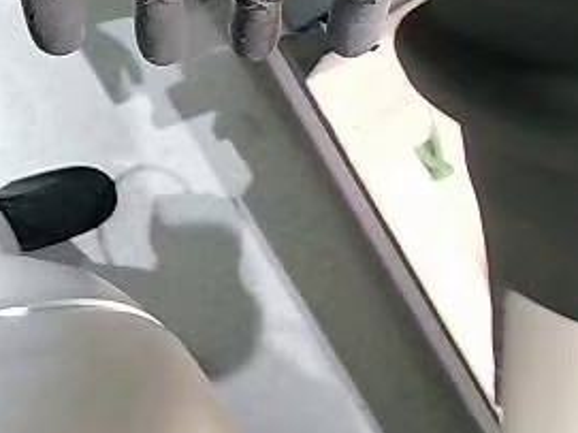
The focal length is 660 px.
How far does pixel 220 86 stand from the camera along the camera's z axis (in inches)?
25.83

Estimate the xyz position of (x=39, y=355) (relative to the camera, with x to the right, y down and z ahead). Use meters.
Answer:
(-0.046, 0.026, 0.120)

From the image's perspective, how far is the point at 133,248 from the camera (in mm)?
654

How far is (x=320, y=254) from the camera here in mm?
685

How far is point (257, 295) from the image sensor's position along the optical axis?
677mm

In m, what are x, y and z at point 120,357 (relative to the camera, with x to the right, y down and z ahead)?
(-0.032, 0.027, 0.126)

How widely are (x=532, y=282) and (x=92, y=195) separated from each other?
1.842 feet

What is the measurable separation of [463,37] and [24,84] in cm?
64.1

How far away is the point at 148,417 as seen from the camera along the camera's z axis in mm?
110

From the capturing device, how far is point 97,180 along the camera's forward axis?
594 mm

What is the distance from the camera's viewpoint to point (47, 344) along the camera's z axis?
12.4cm

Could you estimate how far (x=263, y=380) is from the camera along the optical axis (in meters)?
0.684

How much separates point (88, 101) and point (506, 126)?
629 millimetres

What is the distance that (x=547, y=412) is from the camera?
0.073 meters

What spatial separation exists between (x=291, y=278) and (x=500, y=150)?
0.625m

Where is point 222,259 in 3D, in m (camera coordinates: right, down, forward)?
(-0.067, 0.043, 0.669)
